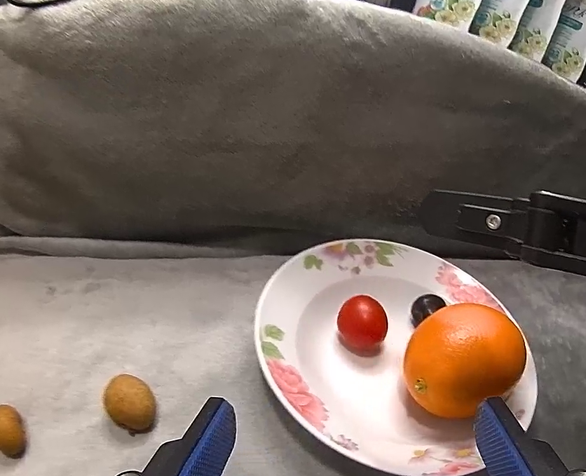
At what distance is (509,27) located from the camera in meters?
0.382

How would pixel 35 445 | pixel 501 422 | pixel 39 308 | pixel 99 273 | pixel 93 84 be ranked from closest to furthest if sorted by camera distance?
pixel 501 422
pixel 35 445
pixel 93 84
pixel 39 308
pixel 99 273

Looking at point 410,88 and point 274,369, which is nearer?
point 274,369

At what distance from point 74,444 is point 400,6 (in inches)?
42.58

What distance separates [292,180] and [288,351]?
0.390ft

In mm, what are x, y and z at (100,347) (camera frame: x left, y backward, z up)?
(121, -214, -62)

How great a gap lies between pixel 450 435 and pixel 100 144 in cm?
27.9

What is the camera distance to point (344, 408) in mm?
193

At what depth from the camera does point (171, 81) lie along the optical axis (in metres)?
0.219

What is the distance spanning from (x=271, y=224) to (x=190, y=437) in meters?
0.216

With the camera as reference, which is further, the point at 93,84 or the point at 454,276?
the point at 454,276

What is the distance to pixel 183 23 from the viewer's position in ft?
0.663

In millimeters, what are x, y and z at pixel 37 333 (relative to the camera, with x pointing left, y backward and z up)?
(171, -212, -54)

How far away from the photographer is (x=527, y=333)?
27.1 centimetres

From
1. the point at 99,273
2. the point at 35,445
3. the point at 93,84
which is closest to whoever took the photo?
the point at 35,445

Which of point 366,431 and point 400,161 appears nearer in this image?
point 366,431

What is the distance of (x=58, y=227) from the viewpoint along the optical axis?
27.8 centimetres

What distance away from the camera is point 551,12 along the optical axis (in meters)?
0.360

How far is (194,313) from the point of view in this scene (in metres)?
0.246

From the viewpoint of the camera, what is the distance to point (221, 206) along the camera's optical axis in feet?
0.915

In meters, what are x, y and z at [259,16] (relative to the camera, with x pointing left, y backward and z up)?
(0.025, -0.210, 0.135)

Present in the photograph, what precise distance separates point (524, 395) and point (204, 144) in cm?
25.5

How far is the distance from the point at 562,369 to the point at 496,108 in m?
0.216
